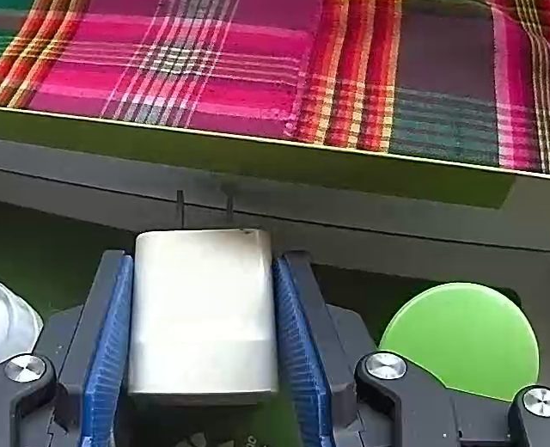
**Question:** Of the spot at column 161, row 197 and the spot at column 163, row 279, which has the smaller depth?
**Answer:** The spot at column 163, row 279.

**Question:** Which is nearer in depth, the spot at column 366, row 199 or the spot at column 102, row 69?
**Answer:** The spot at column 366, row 199.

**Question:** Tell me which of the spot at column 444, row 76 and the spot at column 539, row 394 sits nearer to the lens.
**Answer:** The spot at column 539, row 394.

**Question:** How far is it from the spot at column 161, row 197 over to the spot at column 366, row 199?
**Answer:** Approximately 57 mm.

